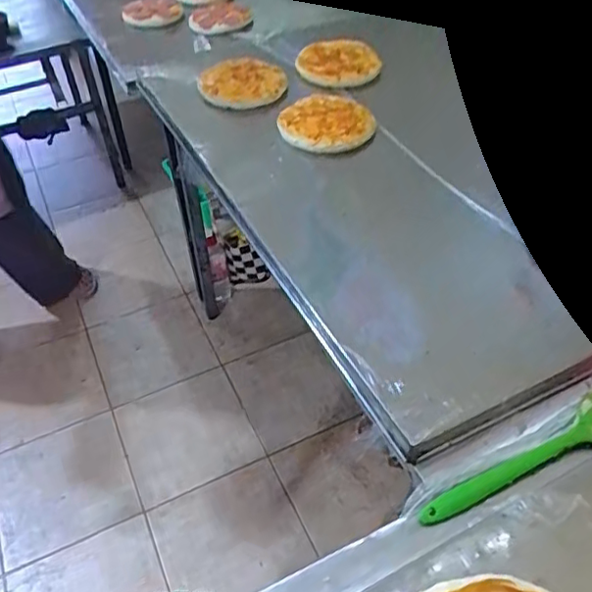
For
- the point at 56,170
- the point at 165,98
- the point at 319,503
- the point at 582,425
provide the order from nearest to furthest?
1. the point at 582,425
2. the point at 165,98
3. the point at 319,503
4. the point at 56,170

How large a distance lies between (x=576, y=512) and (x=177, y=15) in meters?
1.289

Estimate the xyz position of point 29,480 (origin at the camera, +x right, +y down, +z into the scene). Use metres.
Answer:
(-0.623, 0.433, 1.402)

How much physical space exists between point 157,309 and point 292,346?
410 millimetres

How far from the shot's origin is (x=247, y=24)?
1.308 metres

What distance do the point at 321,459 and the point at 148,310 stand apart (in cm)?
65.9

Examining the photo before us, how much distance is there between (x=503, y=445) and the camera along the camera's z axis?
1.948ft

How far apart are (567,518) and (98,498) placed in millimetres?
1098

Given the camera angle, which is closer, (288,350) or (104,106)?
(288,350)

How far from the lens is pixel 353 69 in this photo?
1.021m

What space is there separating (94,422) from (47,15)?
3.344 feet

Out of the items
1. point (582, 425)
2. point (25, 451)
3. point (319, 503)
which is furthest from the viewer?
point (25, 451)

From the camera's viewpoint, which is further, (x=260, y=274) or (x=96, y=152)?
(x=96, y=152)

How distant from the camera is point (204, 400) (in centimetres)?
148.8

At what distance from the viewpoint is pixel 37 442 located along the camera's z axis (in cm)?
144.6

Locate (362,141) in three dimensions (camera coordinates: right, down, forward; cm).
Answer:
(10.0, -23.4, 90.7)

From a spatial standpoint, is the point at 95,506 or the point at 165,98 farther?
the point at 95,506

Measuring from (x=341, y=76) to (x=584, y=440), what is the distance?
2.304 ft

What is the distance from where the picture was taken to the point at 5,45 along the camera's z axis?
156.1 cm

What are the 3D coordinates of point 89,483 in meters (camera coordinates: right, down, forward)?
(-0.470, 0.428, 1.365)

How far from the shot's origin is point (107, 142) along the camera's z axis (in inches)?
76.39

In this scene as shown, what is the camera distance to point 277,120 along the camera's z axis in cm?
92.3

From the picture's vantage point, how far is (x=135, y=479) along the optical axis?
4.439 ft
